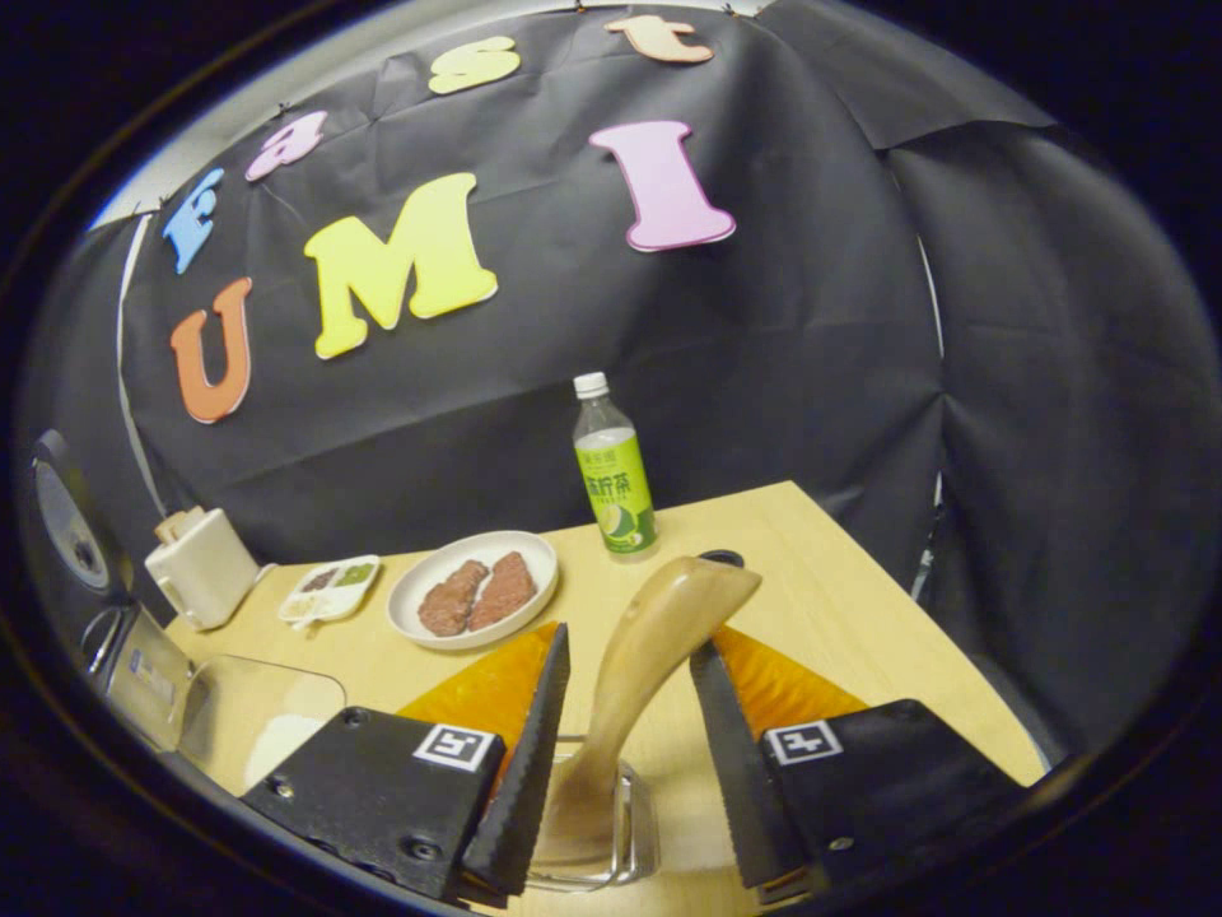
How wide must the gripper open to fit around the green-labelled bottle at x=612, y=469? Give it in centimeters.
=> around 5.8 cm
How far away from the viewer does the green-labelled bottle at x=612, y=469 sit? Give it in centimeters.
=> around 36.7 cm
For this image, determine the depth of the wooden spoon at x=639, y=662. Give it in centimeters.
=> around 10.1 cm
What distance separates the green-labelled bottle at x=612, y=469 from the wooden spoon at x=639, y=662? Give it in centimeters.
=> around 27.3 cm
